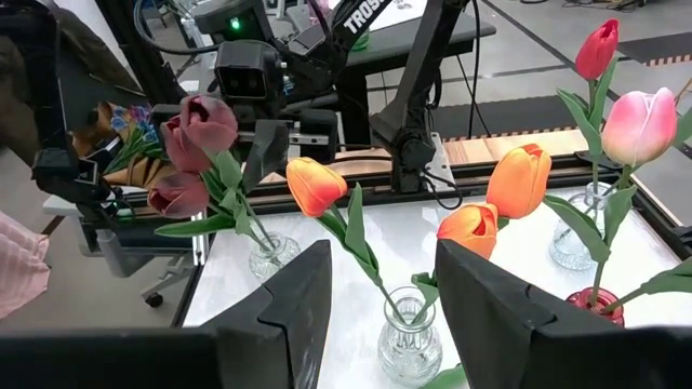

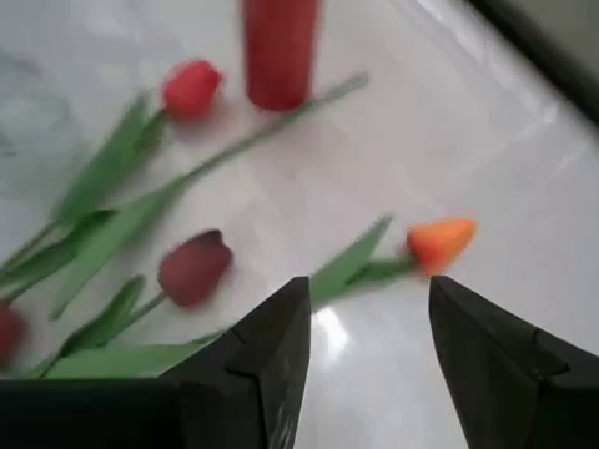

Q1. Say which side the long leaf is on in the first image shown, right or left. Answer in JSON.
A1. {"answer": "right"}

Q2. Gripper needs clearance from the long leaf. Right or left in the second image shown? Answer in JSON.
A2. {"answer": "right"}

